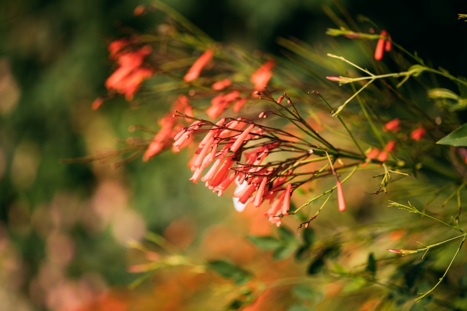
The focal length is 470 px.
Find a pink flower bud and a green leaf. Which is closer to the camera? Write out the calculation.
Pink flower bud: pixel (380, 47), depth ≈ 37.2 cm
Green leaf: pixel (230, 272), depth ≈ 42.8 cm
Depths: 37.2 < 42.8
Closer to the camera: pink flower bud
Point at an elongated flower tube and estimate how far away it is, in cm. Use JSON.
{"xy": [340, 197], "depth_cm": 30.7}
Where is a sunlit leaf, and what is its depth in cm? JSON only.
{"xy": [265, 242], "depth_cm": 43.6}
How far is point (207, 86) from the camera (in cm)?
45.2
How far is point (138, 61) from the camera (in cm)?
43.9
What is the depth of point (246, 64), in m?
0.50
